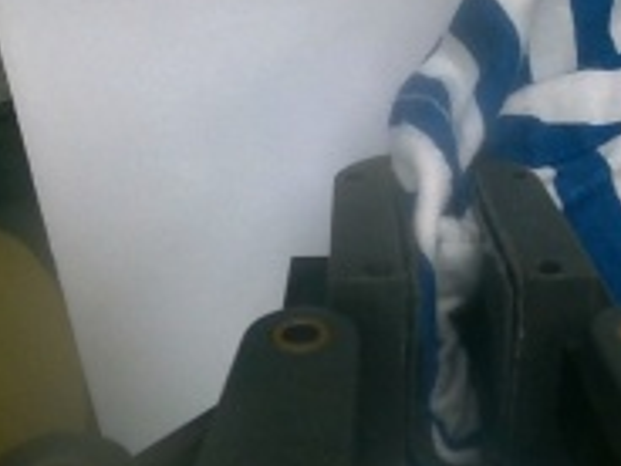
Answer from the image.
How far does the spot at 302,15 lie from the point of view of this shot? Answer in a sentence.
The distance between the lens and the spot at 302,15 is 5.5in.
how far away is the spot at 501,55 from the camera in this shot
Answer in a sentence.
The distance from the camera to the spot at 501,55 is 4.7in.
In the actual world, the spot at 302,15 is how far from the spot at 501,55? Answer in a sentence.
The real-world distance between the spot at 302,15 and the spot at 501,55 is approximately 1.7in.
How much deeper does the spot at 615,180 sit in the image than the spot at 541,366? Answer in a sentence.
Seen from the camera, the spot at 615,180 lies further off than the spot at 541,366 by about 1.7in.
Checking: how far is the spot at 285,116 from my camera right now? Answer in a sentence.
In this image, the depth of the spot at 285,116 is roughly 5.3in.
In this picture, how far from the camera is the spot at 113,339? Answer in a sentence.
The spot at 113,339 lies at roughly 4.7in from the camera.
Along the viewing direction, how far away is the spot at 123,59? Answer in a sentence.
The camera sees the spot at 123,59 at a depth of 5.4in.
